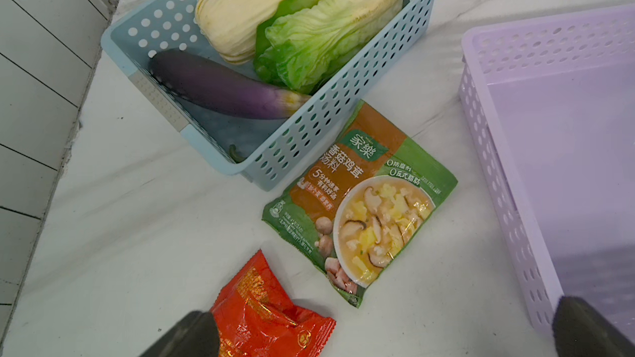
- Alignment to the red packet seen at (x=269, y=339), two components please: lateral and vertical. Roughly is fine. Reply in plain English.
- Correction is 8 centimetres left and 17 centimetres down.
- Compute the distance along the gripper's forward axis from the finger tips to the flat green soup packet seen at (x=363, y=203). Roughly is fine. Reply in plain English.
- 19 centimetres ahead.
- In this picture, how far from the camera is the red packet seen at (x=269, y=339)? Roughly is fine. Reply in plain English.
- Looks like 27 centimetres.
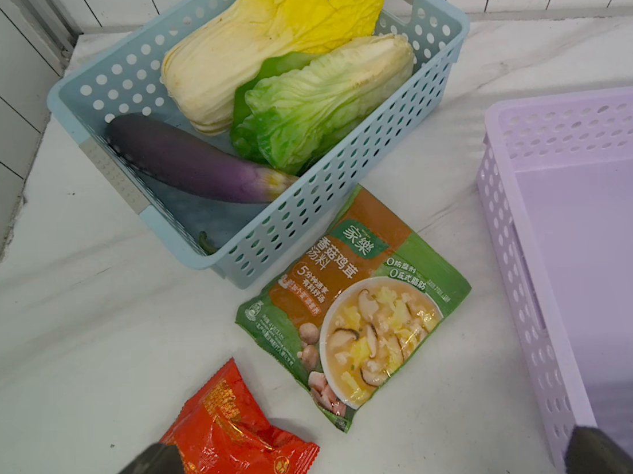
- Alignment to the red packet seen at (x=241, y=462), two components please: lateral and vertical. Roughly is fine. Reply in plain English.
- Correction is 8 centimetres left and 16 centimetres down.
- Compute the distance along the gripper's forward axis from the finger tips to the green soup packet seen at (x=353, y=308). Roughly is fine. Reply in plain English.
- 19 centimetres ahead.
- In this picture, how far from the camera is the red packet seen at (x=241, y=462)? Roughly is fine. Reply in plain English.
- Looks like 26 centimetres.
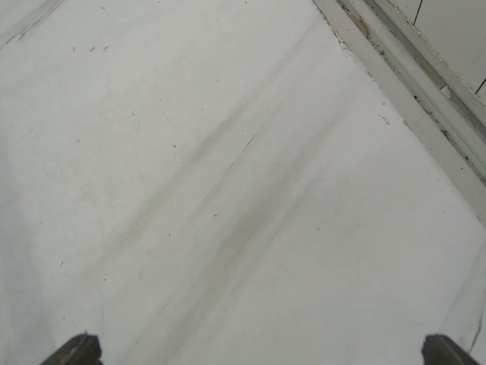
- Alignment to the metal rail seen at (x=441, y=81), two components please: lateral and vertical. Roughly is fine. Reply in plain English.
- Correction is 15 centimetres right and 2 centimetres up.
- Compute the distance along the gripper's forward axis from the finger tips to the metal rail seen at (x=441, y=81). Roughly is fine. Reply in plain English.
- 21 centimetres ahead.
